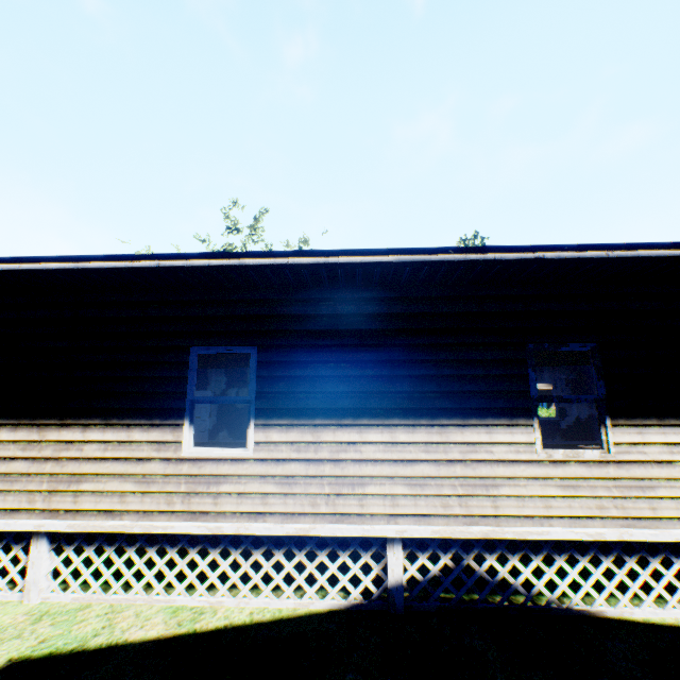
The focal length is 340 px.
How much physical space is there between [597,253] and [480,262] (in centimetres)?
129

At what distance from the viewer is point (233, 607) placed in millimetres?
4590

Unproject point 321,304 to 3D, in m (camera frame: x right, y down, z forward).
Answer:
(-0.29, -0.55, 5.23)

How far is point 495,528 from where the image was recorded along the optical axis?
177 inches

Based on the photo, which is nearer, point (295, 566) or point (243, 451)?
point (243, 451)

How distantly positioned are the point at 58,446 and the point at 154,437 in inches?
57.1

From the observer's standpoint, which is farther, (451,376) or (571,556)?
(571,556)

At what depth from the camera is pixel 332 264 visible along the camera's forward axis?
409 centimetres

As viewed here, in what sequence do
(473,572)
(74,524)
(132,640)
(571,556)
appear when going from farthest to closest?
1. (571,556)
2. (473,572)
3. (74,524)
4. (132,640)

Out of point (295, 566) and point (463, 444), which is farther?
point (295, 566)

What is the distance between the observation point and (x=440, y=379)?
195 inches

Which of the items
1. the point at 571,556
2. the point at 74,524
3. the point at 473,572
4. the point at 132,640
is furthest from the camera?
the point at 571,556

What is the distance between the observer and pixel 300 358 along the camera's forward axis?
16.7 ft

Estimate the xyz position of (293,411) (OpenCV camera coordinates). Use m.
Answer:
(-0.67, 1.05, 4.96)

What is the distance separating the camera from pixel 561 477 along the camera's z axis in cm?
464

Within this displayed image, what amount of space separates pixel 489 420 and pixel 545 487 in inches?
44.1

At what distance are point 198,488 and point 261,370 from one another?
6.16 feet

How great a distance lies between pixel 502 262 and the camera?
4059 millimetres

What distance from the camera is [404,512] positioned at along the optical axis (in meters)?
4.66

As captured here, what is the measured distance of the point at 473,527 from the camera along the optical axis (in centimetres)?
454

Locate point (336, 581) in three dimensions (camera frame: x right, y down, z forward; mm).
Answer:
(-57, 3719, 5230)

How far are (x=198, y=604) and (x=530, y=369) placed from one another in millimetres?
5666

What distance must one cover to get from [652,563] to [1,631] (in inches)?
324
